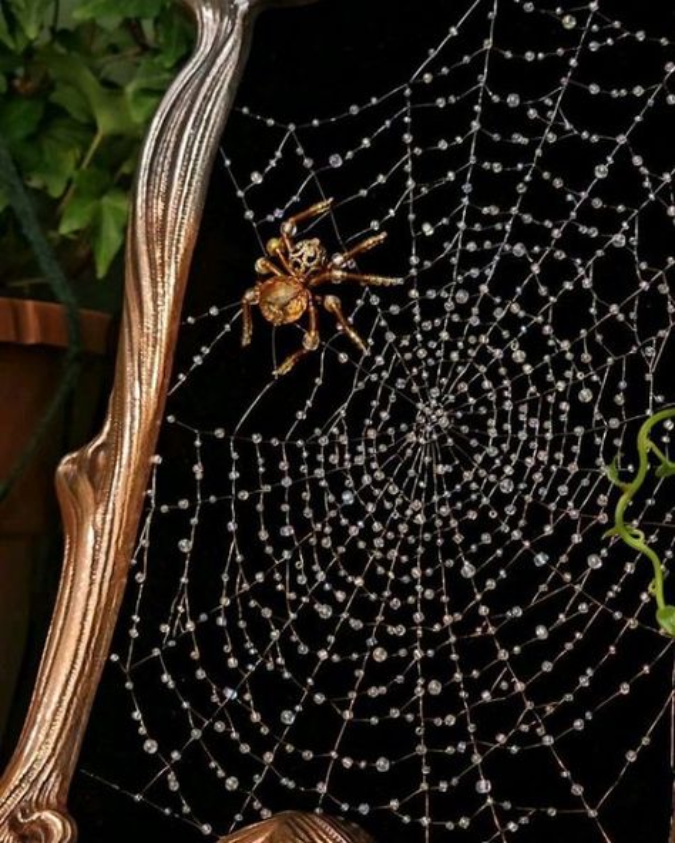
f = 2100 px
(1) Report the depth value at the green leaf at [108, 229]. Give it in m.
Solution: 0.693 metres from the camera.
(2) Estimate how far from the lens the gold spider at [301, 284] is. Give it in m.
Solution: Somewhere near 0.569 metres.
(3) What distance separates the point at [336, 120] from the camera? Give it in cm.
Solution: Around 57.7 centimetres.
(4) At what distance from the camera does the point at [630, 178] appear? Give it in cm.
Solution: 54.5 centimetres or so.
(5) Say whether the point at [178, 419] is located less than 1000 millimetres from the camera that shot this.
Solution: Yes.
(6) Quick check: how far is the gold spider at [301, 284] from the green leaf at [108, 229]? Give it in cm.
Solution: ~14.3 centimetres
